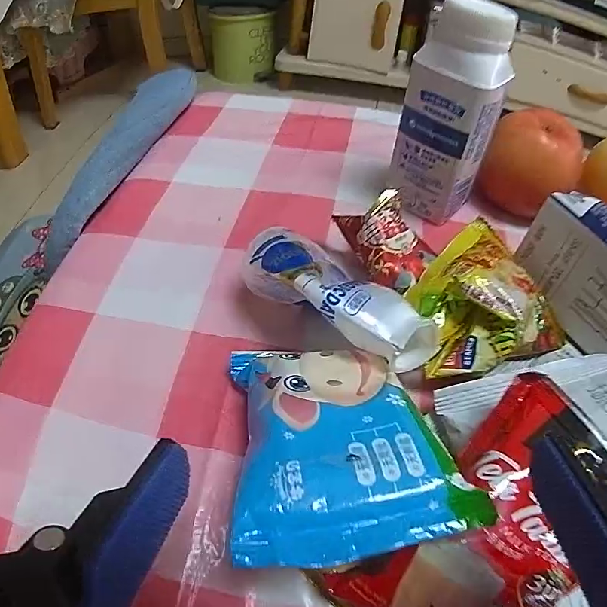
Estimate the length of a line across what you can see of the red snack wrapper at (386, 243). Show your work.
Actual size: about 2.9 cm
Edge pixels: (361, 258), (411, 229)
Size in the image = sqrt((411 - 361)^2 + (258 - 229)^2) = 58 px
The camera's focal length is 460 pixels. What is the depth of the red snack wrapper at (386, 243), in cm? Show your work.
Depth = focal length * actual size / size in the image = 460 * 2.9 / 58 = 23.0 cm
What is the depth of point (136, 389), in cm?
19.0
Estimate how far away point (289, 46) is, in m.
1.195
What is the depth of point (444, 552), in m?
0.122
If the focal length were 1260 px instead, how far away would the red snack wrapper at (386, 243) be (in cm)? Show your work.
Depth = focal length * actual size / size in the image = 1260 * 2.9 / 58 = 63.0 cm
